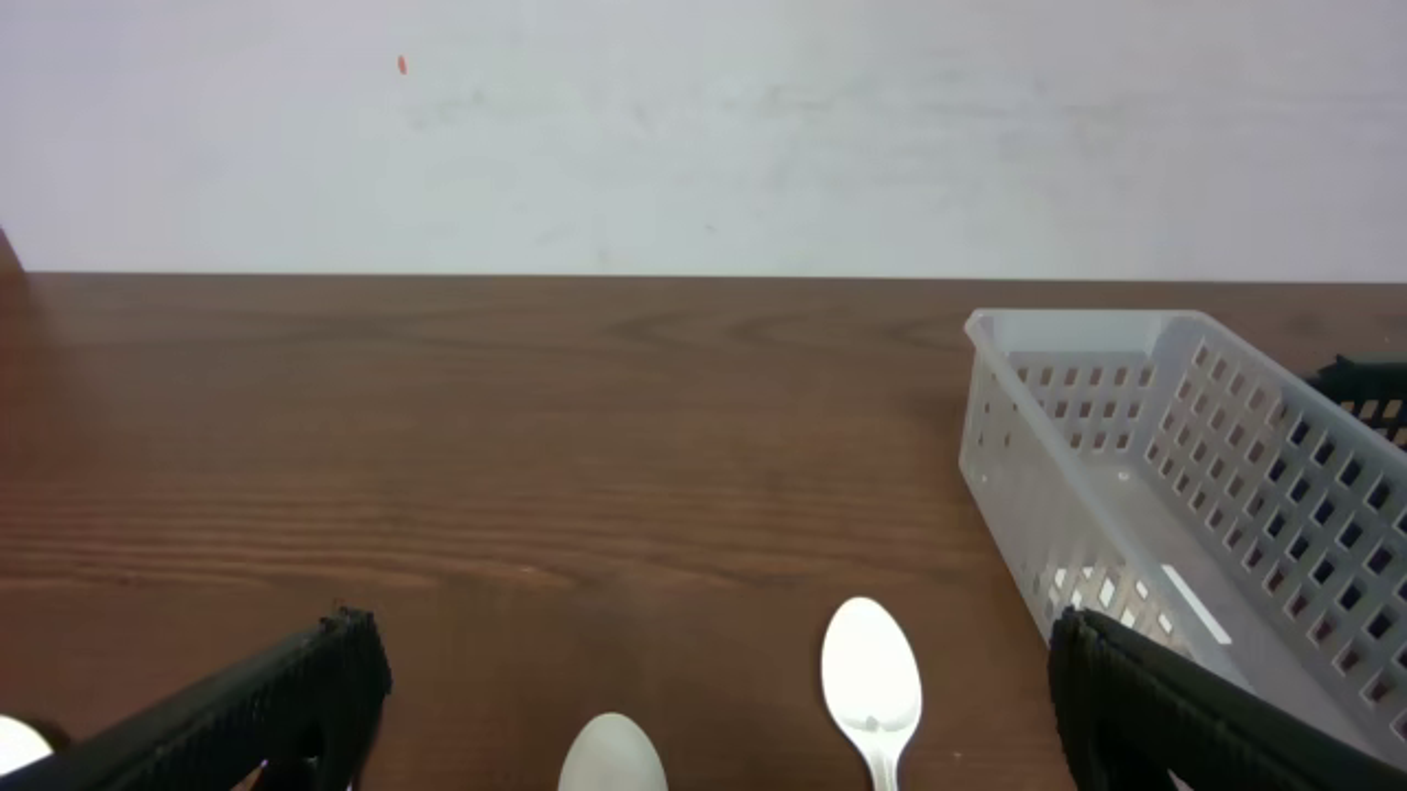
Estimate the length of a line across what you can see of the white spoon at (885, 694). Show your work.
Real size ≈ 3.5 cm
Edge pixels: (825, 694), (920, 694)
Size in pixels = 920 − 825 = 95 px
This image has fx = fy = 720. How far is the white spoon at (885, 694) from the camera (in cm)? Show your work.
Distance from the camera = focal length × real size ÷ size in pixels = 720 × 3.5 ÷ 95 = 26.5 cm
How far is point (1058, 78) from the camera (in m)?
0.525
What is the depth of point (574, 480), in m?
0.385
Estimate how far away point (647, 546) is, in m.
0.344
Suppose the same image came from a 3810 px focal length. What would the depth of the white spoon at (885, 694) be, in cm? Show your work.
Distance from the camera = focal length × real size ÷ size in pixels = 3810 × 3.5 ÷ 95 = 140.4 cm
